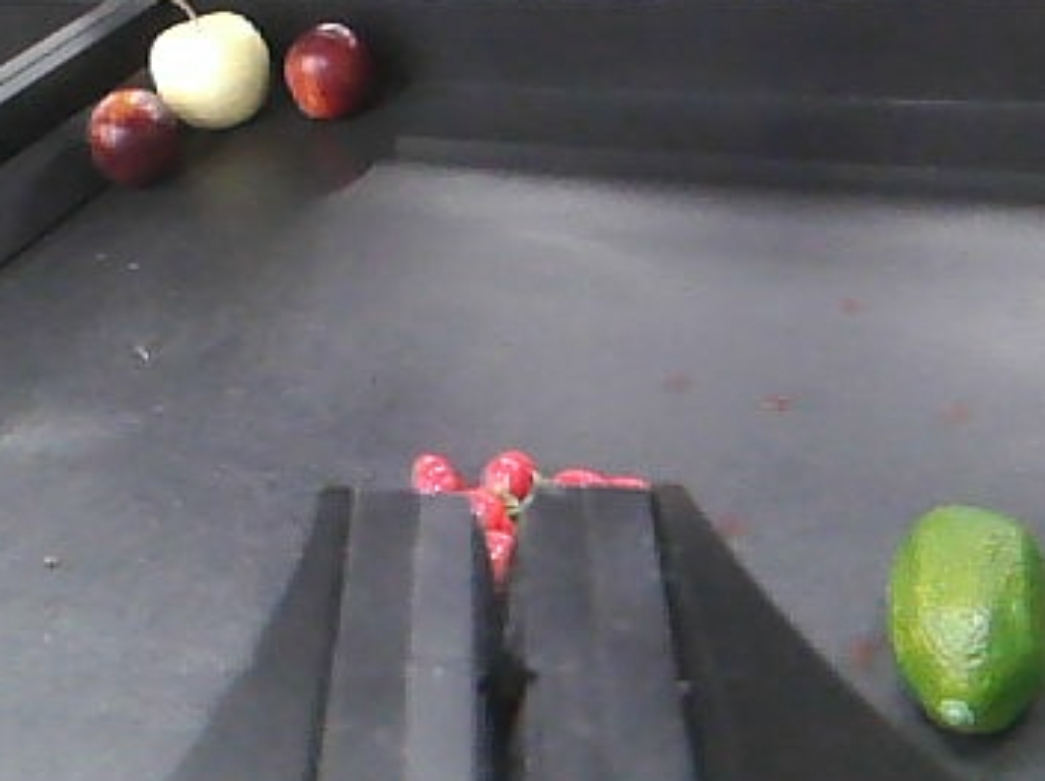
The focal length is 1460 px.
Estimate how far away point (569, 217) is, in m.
0.823
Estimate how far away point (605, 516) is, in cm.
11.0
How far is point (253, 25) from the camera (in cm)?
106.4
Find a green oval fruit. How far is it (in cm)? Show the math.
Position in the image: (972, 604)
Edges: (969, 507), (969, 732)
Apparent size = 732 - 507 = 225 px
Real size ≈ 7.4 cm
Depth = focal length · real size / apparent size = 1460 · 7.4 / 225 = 48.0 cm
